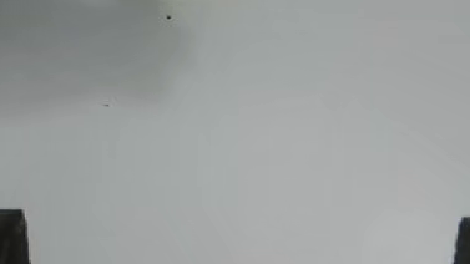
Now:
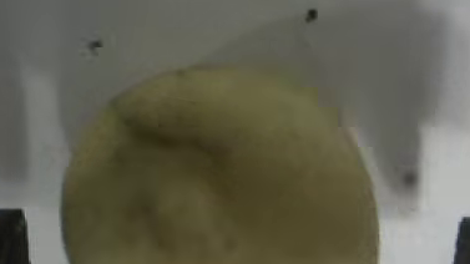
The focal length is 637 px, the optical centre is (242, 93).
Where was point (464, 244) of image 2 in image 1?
on the gripper
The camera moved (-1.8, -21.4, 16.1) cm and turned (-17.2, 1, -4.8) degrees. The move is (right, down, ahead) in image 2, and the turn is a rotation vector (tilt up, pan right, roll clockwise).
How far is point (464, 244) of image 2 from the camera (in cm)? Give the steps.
Same point in image 1: it moves with the camera, so can't triangulate
Depth by eye ≈ 11.6 cm
